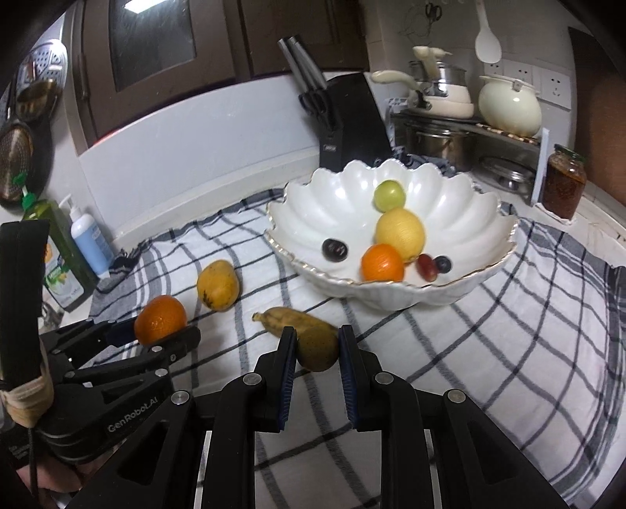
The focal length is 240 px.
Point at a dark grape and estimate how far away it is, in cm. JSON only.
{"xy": [333, 249], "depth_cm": 26.2}
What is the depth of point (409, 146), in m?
0.518
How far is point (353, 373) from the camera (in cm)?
8.0
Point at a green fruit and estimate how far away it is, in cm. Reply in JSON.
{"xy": [390, 195], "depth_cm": 31.6}
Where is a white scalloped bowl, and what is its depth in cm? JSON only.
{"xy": [466, 227], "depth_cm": 27.1}
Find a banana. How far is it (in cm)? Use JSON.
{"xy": [274, 318], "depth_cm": 20.6}
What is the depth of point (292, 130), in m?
0.481
